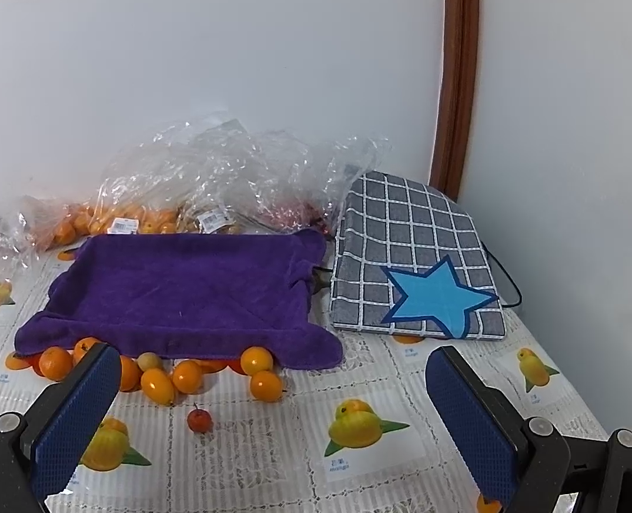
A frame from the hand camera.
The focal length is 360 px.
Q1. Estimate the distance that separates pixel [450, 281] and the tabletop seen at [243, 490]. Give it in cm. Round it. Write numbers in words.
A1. Thirty-eight centimetres.

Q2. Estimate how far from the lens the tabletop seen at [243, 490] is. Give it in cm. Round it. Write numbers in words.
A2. Twenty-six centimetres.

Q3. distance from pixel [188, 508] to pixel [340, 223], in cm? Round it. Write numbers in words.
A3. Forty-five centimetres.

